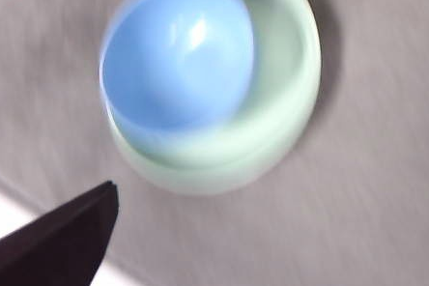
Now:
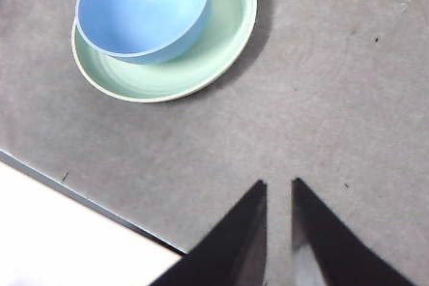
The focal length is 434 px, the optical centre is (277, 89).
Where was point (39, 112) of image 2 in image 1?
[88, 183]
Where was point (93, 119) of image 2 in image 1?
[144, 193]
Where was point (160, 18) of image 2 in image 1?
[203, 65]
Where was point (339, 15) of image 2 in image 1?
out of view
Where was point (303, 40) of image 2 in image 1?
[386, 91]
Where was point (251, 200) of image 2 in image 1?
on the gripper
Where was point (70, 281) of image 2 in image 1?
out of view
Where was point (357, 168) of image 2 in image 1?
out of view
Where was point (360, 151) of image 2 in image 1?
out of view
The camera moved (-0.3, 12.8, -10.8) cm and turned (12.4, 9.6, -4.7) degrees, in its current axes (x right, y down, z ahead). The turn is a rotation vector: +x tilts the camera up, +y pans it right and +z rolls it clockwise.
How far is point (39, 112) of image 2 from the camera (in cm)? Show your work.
In image 1: (88, 183)
Lens distortion: small
Without the rotation = (88, 183) rotated by (-12.4, -9.6, 4.7) degrees = (-38, 281)
Disparity in y = 281 - 112 = 169 px
Pixels from centre = 281 - 89 = 192 px
Depth = (focal length * move down - pixels from centre * move ahead) / disparity = (434 * 12.8 - 192 * (-10.8)) / 169 = (5555.2 - (-2073.6)) / 169 = 7628.8 / 169 = 45.1 cm
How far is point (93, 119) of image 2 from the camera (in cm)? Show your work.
In image 1: (144, 193)
Lens distortion: small
Without the rotation = (144, 193) rotated by (-12.4, -9.6, 4.7) degrees = (30, 295)
Disparity in y = 295 - 119 = 176 px
Pixels from centre = 295 - 89 = 206 px
Depth = (focal length * move down - pixels from centre * move ahead) / disparity = (434 * 12.8 - 206 * (-10.8)) / 176 = (5555.2 - (-2224.8)) / 176 = 7780 / 176 = 44.2 cm
